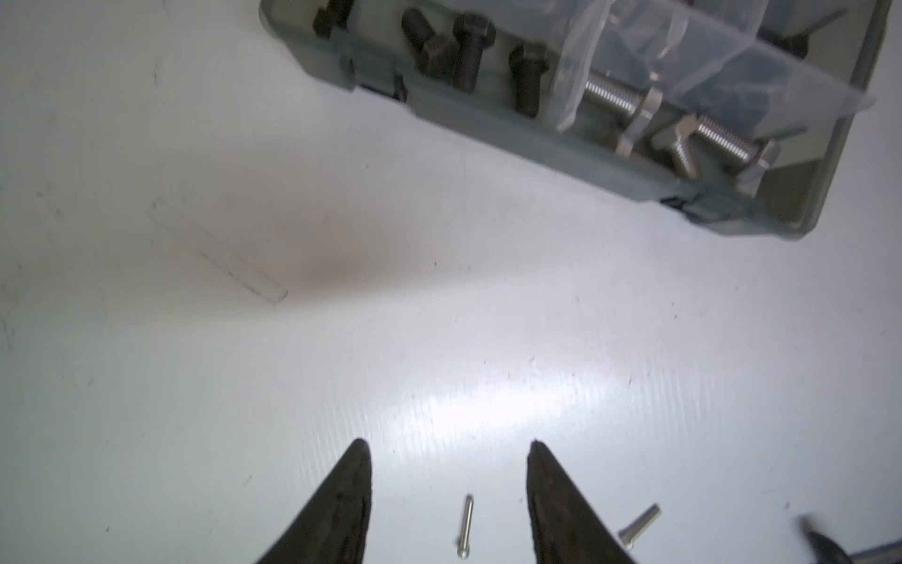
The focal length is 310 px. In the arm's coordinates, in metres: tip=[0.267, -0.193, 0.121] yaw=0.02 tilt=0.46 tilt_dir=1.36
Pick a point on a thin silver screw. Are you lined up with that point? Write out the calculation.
Thin silver screw: pixel (468, 502)
Going straight down, the gripper lands at: (428, 362)
Error right in the picture ≈ 0.026 m
Error up in the picture ≈ -0.089 m
Picture right, in the arm's axes = (cos(yaw), sin(yaw)) = (cos(0.02), sin(0.02)) = (1.000, 0.020)
Picture up, in the arm's axes = (-sin(yaw), cos(yaw)) = (-0.020, 1.000)
Move = error right × picture right + error up × picture up = 0.026 × (1.000, 0.020) + (-0.089) × (-0.020, 1.000) = (0.028, -0.088) m
Target = tip + move = (0.267, -0.193) + (0.028, -0.088) = (0.295, -0.281) m
Length of the move = √(0.028² + (-0.088)²) = 0.092 m
Lined up (within 0.02 m)? 0.092 ≥ 0.02, so no
